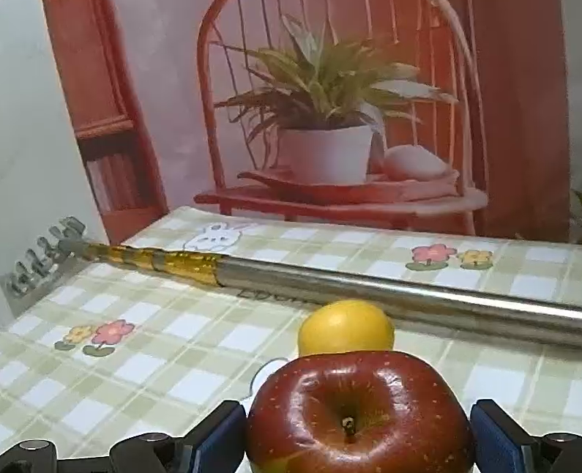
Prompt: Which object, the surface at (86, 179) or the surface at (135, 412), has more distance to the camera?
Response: surface at (86, 179)

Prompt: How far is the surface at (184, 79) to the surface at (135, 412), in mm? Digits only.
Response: 581

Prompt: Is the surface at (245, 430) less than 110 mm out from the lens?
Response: No

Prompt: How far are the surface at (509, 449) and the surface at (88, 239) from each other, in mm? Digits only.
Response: 697

